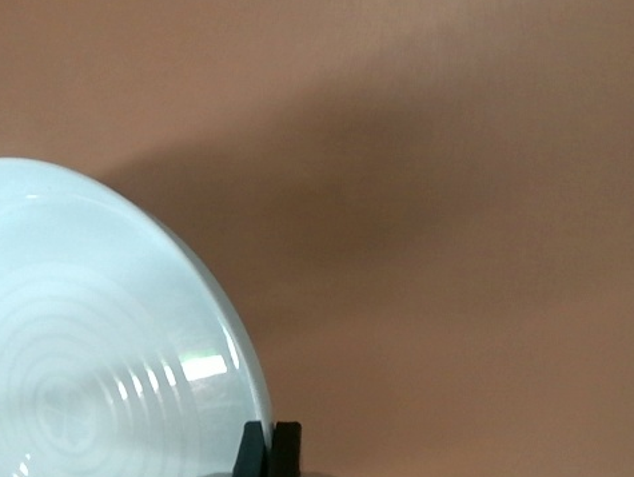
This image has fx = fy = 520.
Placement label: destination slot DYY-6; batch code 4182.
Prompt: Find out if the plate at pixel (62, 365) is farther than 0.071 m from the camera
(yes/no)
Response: yes

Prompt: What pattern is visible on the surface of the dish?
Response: The surface bears a pattern of concentric rings.

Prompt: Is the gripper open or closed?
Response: Closed or nearly closed

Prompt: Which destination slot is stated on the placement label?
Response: DYY-6

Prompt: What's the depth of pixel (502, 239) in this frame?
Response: about 0.343 m

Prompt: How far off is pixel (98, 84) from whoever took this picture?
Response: about 0.340 m

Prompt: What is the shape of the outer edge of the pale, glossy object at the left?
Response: The outer edge is smoothly curved, like part of a circle.

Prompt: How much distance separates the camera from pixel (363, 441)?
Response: about 0.402 m

